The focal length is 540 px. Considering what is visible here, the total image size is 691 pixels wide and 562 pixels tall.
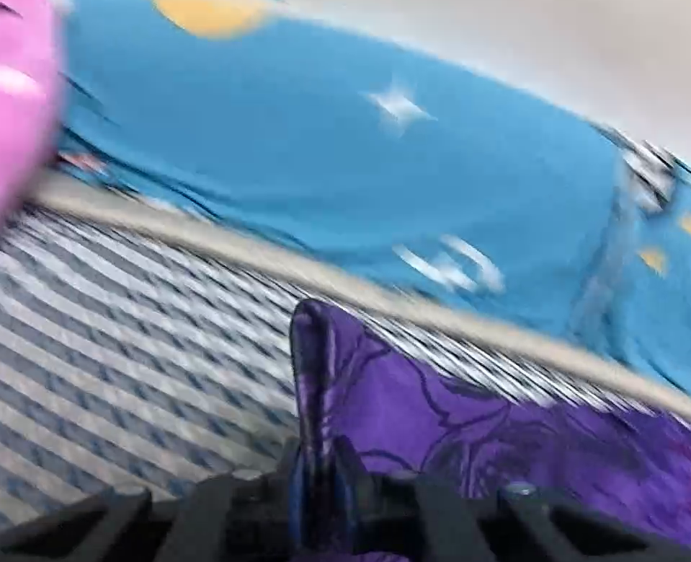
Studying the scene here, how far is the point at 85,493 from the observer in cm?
21.5

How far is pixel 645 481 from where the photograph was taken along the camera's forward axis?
0.273m

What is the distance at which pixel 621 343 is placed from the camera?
38.9cm

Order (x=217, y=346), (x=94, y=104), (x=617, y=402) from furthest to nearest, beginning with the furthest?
1. (x=94, y=104)
2. (x=617, y=402)
3. (x=217, y=346)

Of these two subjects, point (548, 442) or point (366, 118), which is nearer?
point (548, 442)

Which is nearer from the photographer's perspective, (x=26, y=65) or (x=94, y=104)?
(x=26, y=65)

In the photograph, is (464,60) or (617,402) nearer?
(617,402)

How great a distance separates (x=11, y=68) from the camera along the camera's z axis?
0.962 ft

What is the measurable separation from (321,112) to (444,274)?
15.2 cm

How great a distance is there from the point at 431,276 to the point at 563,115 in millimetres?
163

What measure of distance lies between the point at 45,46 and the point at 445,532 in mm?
402

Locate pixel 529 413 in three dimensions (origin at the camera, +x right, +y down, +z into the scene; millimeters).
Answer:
(116, 81, 317)

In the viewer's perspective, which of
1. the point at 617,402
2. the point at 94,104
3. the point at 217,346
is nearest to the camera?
the point at 217,346

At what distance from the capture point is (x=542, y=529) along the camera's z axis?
7.5 centimetres

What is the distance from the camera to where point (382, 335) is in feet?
1.157

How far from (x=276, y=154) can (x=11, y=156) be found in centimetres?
19.5

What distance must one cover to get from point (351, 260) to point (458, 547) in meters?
0.336

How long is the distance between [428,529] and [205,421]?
20.7 cm

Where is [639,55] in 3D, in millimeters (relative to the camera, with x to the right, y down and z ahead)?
(259, -204, 397)

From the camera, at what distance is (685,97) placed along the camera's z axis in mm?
401

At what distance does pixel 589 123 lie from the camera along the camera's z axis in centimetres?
37.4

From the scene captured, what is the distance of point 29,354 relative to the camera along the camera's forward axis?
26.6 cm

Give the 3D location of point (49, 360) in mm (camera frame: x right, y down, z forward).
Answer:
(-166, 42, 267)
